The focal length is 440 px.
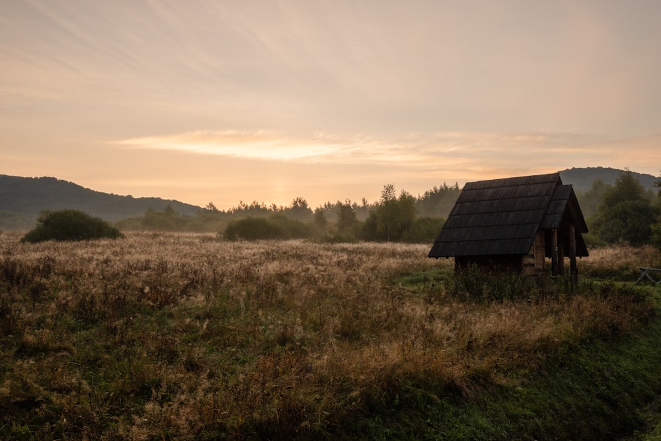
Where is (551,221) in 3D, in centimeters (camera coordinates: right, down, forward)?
(852, 5, 1708)

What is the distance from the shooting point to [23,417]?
19.4 feet

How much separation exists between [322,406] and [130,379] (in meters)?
3.15

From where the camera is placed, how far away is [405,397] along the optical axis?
22.7 ft

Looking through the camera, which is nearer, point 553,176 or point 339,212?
point 553,176

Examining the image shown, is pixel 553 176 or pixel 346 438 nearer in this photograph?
pixel 346 438

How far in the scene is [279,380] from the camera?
263 inches

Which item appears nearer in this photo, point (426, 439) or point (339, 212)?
point (426, 439)

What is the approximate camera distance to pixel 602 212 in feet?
153

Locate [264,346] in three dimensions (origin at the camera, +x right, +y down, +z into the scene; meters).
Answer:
(-1.32, 2.53, 8.88)

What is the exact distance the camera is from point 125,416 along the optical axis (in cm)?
607

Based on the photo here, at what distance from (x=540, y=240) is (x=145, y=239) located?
3164 cm

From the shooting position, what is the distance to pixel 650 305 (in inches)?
541

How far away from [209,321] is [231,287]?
10.9 ft

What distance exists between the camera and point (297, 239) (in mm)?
61688

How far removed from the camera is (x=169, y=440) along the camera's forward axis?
5.49 meters

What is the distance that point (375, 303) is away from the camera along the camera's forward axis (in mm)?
12445

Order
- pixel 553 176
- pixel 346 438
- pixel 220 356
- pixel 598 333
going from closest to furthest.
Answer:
1. pixel 346 438
2. pixel 220 356
3. pixel 598 333
4. pixel 553 176

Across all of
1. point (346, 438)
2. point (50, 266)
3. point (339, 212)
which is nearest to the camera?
point (346, 438)

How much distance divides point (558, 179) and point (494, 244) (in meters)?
4.00

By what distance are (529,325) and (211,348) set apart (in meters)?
6.94

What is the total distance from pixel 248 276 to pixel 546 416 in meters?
10.5

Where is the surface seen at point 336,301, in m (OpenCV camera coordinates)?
(0.18, 2.30, 12.66)
